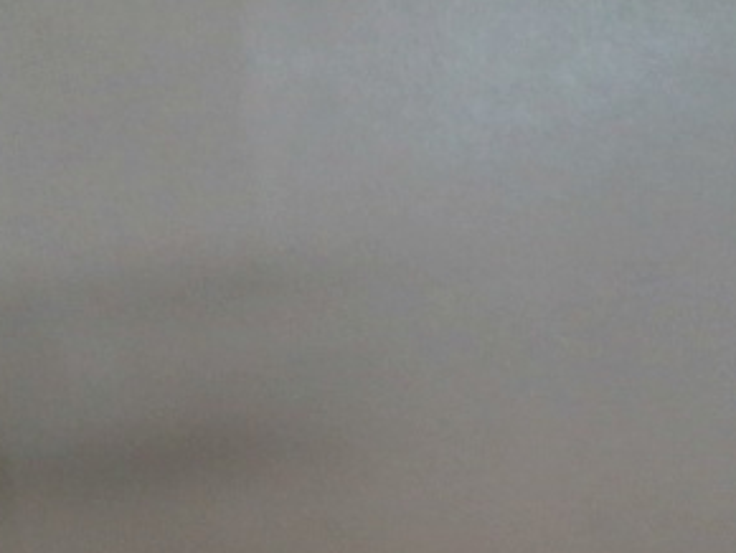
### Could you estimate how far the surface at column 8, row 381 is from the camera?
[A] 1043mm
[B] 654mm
B

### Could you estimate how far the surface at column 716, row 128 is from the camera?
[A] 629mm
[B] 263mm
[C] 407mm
A

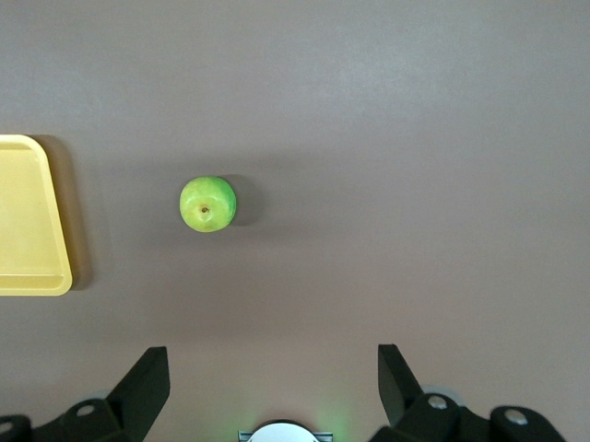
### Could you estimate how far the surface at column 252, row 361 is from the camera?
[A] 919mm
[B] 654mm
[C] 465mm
B

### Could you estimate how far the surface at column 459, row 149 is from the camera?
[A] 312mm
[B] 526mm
B

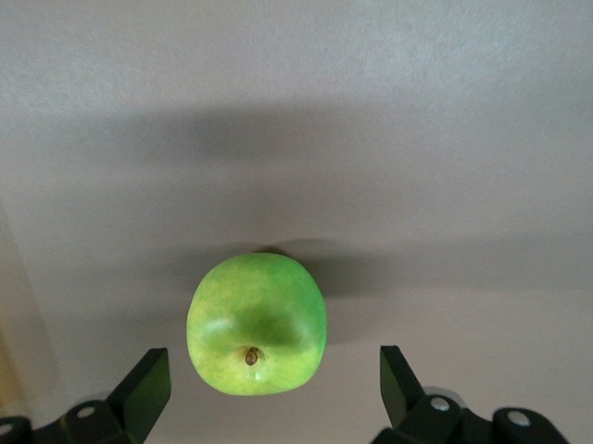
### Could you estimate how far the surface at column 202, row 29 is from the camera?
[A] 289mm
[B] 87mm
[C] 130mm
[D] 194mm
D

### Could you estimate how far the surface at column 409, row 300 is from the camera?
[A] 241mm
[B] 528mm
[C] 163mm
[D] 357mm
A

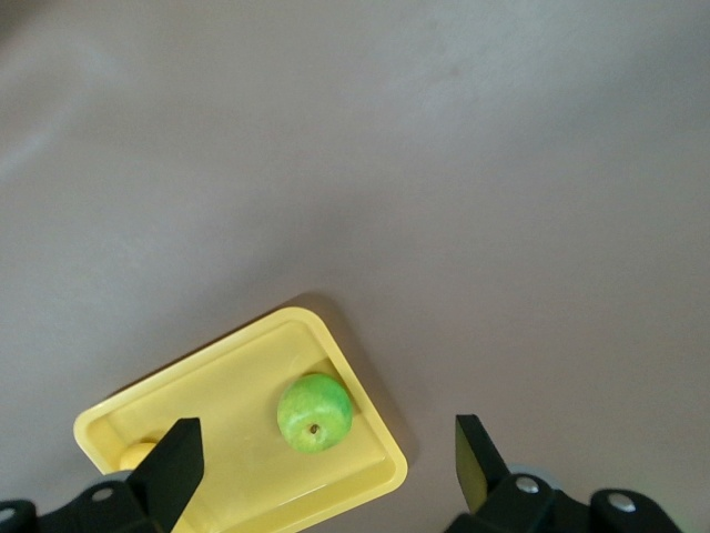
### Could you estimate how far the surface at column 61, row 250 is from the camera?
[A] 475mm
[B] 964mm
A

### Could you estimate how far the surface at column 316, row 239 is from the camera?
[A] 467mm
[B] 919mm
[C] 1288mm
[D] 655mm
A

